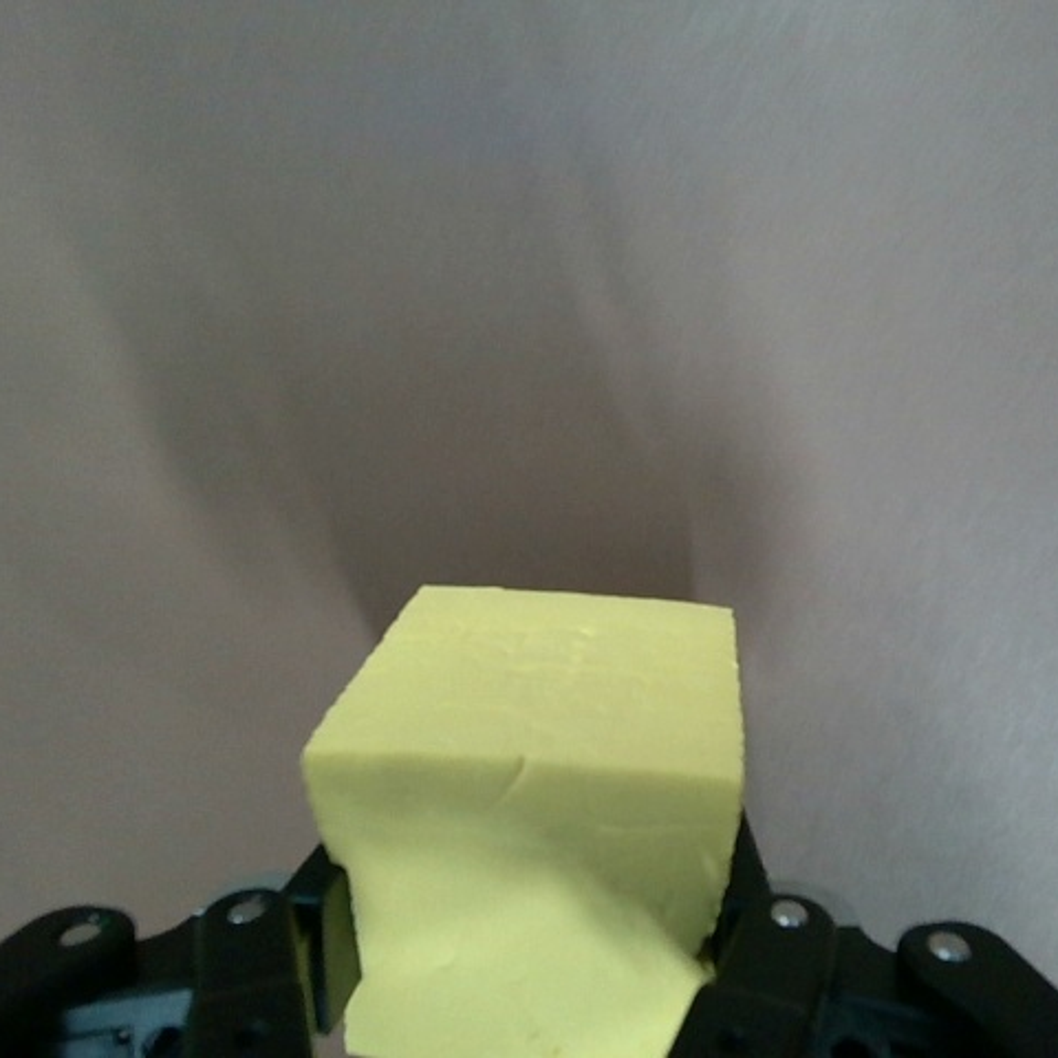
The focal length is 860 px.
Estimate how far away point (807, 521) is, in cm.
18.4
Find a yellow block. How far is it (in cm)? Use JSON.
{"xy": [523, 770], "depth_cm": 11.5}
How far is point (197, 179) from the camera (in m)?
0.191
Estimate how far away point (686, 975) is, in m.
0.124
